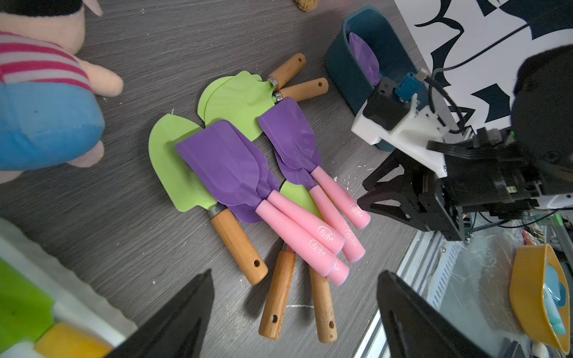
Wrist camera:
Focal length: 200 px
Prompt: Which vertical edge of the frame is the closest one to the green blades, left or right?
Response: left

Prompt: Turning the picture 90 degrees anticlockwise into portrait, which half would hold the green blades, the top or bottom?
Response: bottom

